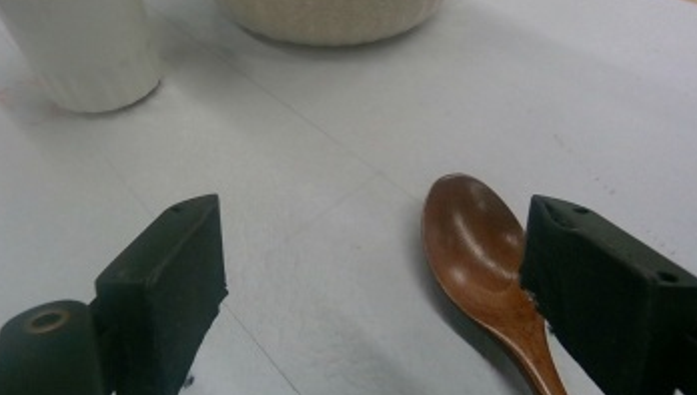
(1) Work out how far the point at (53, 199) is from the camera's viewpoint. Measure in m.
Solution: 0.192m
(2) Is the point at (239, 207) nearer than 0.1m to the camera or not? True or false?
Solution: false
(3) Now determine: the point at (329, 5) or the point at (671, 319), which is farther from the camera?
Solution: the point at (329, 5)
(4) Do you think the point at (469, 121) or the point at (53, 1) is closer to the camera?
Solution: the point at (53, 1)
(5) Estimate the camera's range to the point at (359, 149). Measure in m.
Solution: 0.219m
